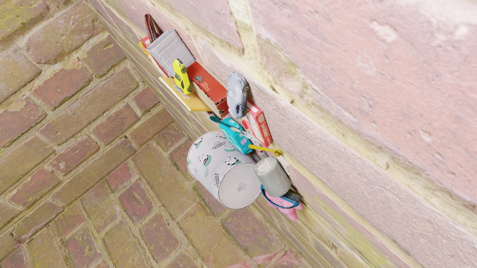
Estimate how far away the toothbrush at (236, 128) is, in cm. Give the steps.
Edge pixels: (209, 116), (259, 141)
Physical size across the line of sight ≈ 16.1 cm
Apparent size = √((259 - 209)² + (141 - 116)²) = 56 px
Focal length ≈ 340 px
Distance = focal length · physical size / apparent size = 340 · 16.1 / 56 = 97.8 cm
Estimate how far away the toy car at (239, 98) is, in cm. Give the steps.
Edge pixels: (238, 73), (236, 118)
Physical size across the line of sight ≈ 10.6 cm
Apparent size = √((238 - 236)² + (118 - 73)²) = 45 px
Distance = focal length · physical size / apparent size = 340 · 10.6 / 45 = 80.1 cm
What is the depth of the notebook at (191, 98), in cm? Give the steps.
Edge pixels: (158, 77), (213, 110)
Physical size across the line of sight ≈ 19.1 cm
Apparent size = √((213 - 158)² + (110 - 77)²) = 64 px
Distance = focal length · physical size / apparent size = 340 · 19.1 / 64 = 101.5 cm
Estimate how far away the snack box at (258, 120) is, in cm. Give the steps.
Edge pixels: (247, 99), (267, 147)
Physical size across the line of sight ≈ 13.4 cm
Apparent size = √((267 - 247)² + (147 - 99)²) = 52 px
Distance = focal length · physical size / apparent size = 340 · 13.4 / 52 = 87.6 cm
